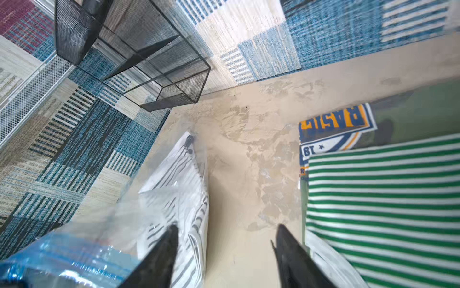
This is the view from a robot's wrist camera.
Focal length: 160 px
**Question:** How far ahead of the fingertips is the green-and-white striped garment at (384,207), measured along the gripper's pointing direction? Use centimeters. Reply in plain English.
**Answer:** For the fingertips to be even with the green-and-white striped garment, the arm must advance 6.3 centimeters.

**Question:** I need to line up with the green-and-white striped garment. How far sideways? Use centimeters. Reply in plain English.
**Answer:** The TCP must translate sideways to align with the green-and-white striped garment, by 16.5 centimeters to the right.

